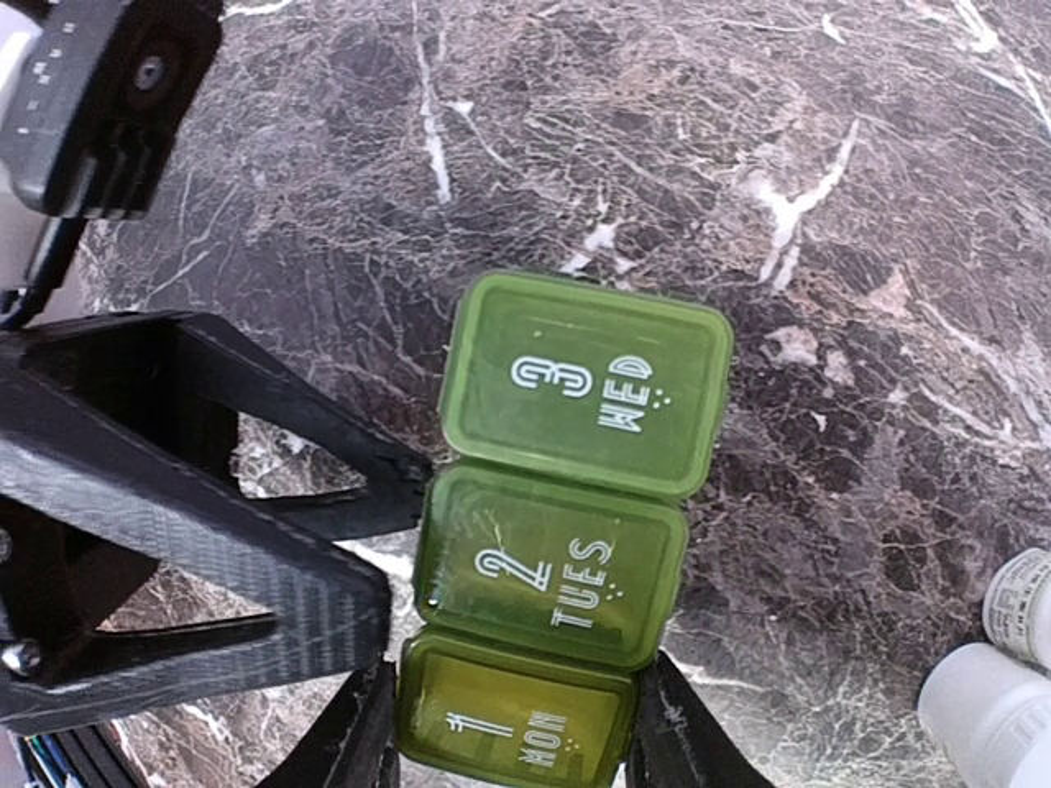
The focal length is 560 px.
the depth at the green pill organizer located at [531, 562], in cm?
It's 8.2cm away.
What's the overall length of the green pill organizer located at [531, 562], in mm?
It's 40mm long.
